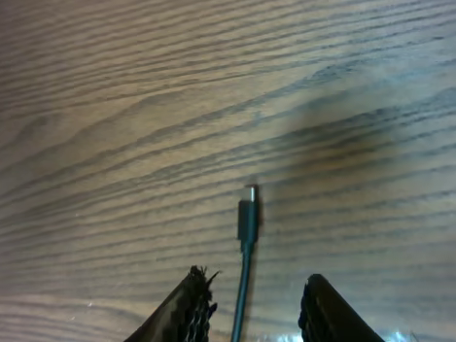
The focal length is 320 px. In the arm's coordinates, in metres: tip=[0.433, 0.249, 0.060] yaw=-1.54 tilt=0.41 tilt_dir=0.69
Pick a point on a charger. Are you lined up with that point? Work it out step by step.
Charger: pixel (243, 277)
Going straight down, the gripper lands at: (297, 228)
Offset right in the image ≈ -0.028 m
Offset up in the image ≈ -0.027 m
Image right, in the arm's axes = (cos(yaw), sin(yaw)) = (cos(-1.54), sin(-1.54)) = (0.031, -1.000)
Image up, in the arm's axes = (-sin(yaw), cos(yaw)) = (1.000, 0.031)
Move = offset right × image right + offset up × image up = -0.028 × (0.031, -1.000) + (-0.027) × (1.000, 0.031) = (-0.028, 0.027) m
Goal = tip + move = (0.433, 0.249) + (-0.028, 0.027) = (0.405, 0.276) m
Length of the move = √((-0.028)² + 0.027²) = 0.039 m
Lined up (within 0.02 m)? 0.039 ≥ 0.02, so no
